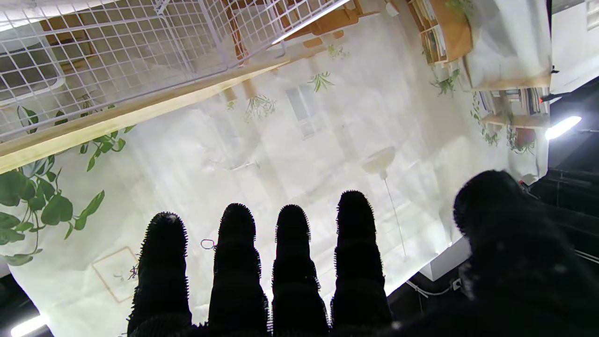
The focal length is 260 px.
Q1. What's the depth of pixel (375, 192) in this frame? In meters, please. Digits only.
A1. 0.847

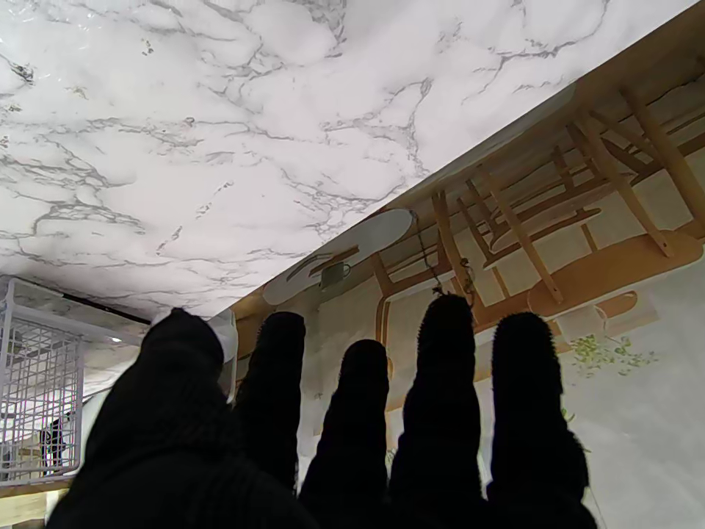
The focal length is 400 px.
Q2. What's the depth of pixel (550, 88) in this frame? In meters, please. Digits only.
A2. 0.320

